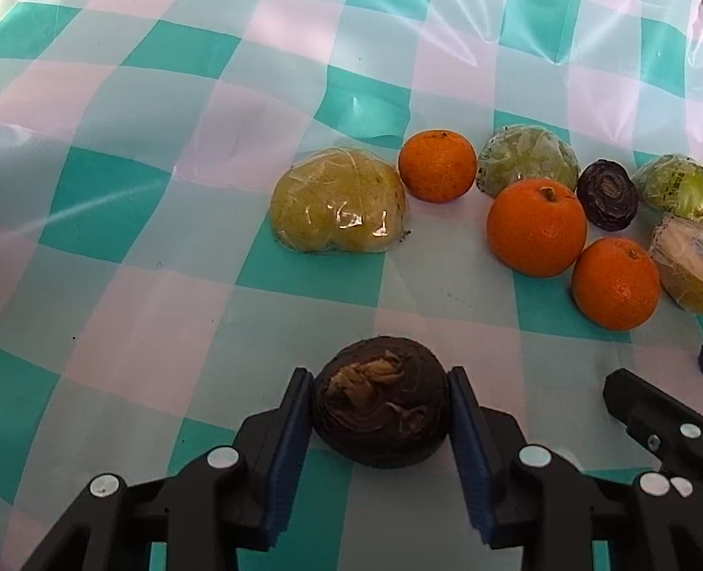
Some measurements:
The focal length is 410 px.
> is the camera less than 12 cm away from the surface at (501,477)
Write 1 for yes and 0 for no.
1
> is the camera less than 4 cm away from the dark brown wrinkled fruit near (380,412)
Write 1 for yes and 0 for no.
0
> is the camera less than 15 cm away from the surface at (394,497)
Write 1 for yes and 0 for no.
1
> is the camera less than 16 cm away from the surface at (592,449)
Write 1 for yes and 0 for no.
1
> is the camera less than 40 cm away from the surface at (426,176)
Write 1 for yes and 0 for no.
1
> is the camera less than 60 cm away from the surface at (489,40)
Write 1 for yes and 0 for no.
1
